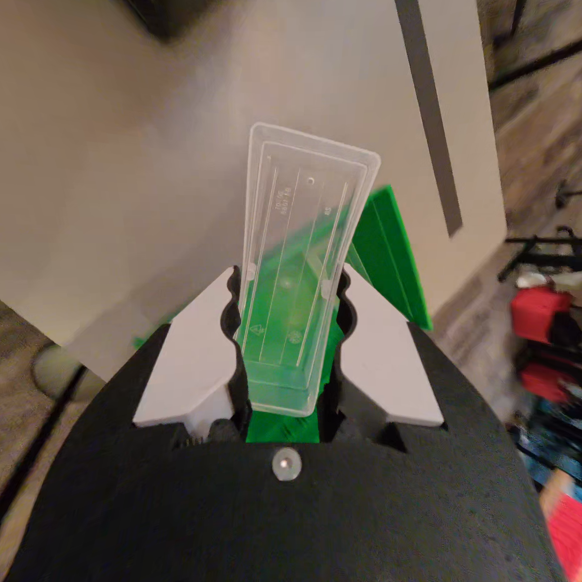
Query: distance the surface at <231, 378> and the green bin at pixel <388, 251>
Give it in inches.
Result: 11.6
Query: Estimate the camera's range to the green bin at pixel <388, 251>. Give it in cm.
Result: 31.8
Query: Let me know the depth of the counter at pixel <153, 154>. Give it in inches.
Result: 9.7
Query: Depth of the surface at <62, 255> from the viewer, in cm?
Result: 22.9
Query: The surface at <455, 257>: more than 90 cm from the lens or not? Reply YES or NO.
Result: NO
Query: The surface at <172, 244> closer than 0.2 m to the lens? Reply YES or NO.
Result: NO
